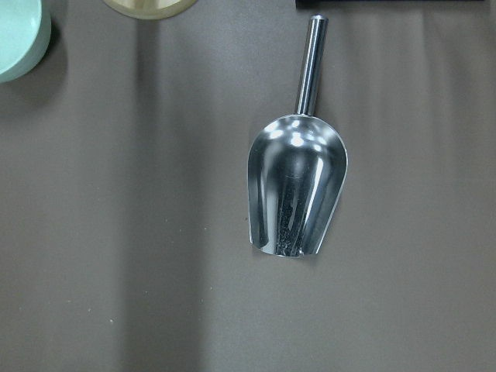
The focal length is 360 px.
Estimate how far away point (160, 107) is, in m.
0.395
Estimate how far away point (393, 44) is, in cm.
39.2
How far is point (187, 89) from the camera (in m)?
0.395
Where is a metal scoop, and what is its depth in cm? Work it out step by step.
Pixel: (298, 159)
Endpoints: (258, 135), (339, 135)
Span in pixels = 339 - 258 = 81 px
Physical span ≈ 7.7 cm
Depth = focal length · physical span / span in pixels = 360 · 7.7 / 81 = 34.2 cm
